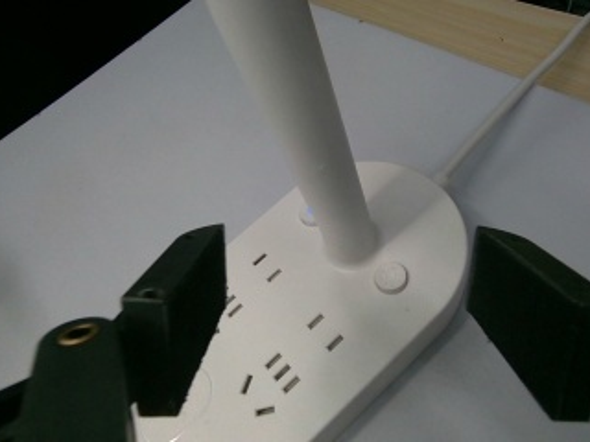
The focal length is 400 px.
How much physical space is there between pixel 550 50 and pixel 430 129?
0.343 feet

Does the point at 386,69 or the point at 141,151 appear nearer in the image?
the point at 386,69

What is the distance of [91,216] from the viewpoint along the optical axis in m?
0.301

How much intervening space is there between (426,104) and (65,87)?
0.410 metres

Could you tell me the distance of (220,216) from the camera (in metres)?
0.261

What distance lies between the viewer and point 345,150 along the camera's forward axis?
0.426 ft

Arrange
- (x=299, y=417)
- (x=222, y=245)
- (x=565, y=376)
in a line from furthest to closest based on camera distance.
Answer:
1. (x=299, y=417)
2. (x=222, y=245)
3. (x=565, y=376)

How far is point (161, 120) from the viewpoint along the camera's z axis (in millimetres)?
337

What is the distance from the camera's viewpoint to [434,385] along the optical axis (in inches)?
6.79

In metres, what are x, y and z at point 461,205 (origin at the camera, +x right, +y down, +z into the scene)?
(0.090, -0.009, 0.214)

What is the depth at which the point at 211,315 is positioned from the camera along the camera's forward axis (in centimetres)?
8.9

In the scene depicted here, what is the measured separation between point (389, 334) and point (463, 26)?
0.258m

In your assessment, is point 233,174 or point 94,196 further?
point 94,196

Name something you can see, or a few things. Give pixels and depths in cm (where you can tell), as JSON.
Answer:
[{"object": "round button", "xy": [389, 277], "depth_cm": 17.0}, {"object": "tube", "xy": [295, 102], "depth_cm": 10.8}, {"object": "white cable", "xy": [515, 91]}]

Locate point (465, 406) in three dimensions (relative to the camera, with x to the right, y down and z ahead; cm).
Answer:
(7.1, 7.8, 16.5)

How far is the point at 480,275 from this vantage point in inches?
3.91

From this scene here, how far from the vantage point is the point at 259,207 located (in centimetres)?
25.5

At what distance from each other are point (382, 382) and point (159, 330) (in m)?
0.121
